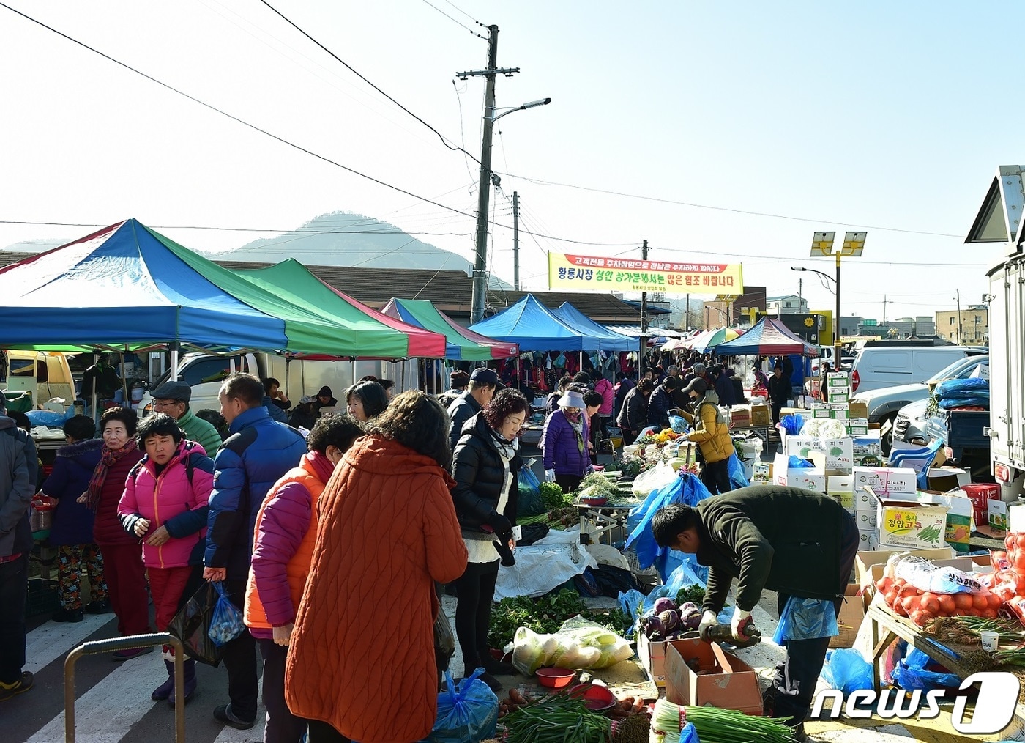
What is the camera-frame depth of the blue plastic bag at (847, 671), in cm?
452.0
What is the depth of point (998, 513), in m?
7.898
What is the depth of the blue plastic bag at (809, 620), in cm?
378.3
